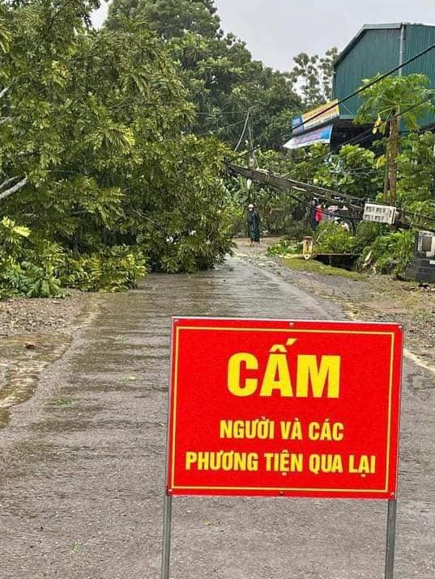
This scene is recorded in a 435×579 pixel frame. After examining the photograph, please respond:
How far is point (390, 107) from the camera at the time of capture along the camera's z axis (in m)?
26.0

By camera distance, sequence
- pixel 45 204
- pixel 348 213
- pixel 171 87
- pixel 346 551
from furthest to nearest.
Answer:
pixel 348 213
pixel 171 87
pixel 45 204
pixel 346 551

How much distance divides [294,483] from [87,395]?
5332 mm

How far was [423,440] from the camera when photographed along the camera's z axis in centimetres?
706

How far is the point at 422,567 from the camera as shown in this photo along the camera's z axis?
4487 mm

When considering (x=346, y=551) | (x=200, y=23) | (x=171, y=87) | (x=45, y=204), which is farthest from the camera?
(x=200, y=23)

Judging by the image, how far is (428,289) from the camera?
66.1ft

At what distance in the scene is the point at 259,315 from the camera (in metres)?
14.6

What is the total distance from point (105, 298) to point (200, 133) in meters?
37.6

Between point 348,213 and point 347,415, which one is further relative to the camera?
point 348,213

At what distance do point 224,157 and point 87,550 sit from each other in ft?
73.4

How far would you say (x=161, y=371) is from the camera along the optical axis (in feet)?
32.1

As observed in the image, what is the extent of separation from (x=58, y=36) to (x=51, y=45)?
0.74 ft

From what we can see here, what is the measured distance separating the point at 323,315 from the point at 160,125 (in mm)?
8709

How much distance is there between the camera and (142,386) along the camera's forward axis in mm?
8902

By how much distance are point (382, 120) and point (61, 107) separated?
35.9 ft

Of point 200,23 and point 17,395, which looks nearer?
point 17,395

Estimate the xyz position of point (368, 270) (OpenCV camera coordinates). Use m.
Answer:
(4.18, -0.53, 25.70)

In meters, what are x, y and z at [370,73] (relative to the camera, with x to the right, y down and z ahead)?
(6.13, -8.67, 37.06)

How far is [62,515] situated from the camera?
5127mm

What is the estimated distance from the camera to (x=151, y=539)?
479 centimetres

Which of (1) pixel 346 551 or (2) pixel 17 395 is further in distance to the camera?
(2) pixel 17 395

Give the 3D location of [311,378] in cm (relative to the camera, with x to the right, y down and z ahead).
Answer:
(33, 32, 330)
